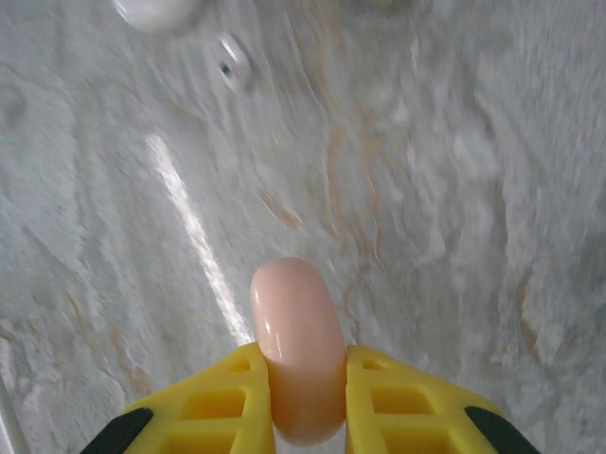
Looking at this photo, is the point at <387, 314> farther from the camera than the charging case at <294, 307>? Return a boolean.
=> true
